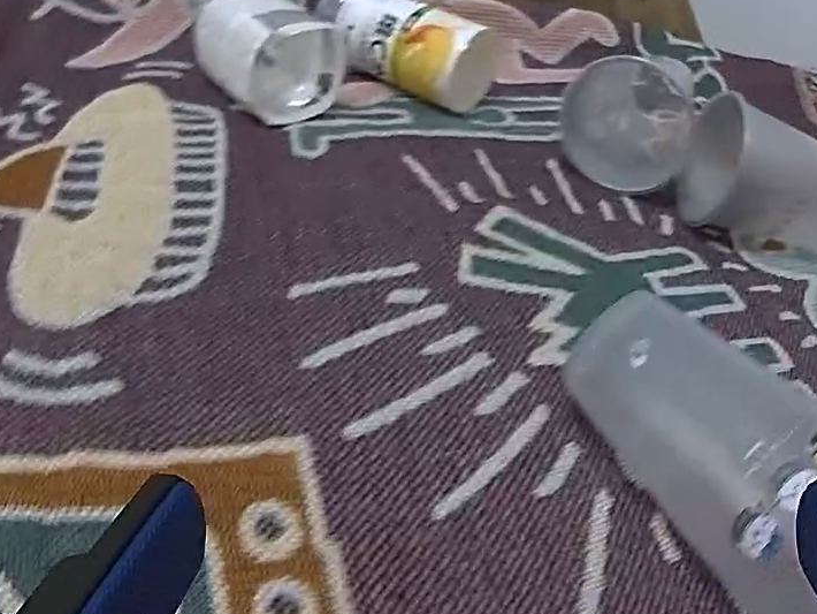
Is it true or false that the frosted plastic cup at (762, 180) lies on the side of the small bottle at (422, 50) opposite the right?
Answer: false
In a left-right mirrored copy of the photo, which side of the frosted plastic cup is the small bottle at (422, 50) on, left or right?
Answer: right
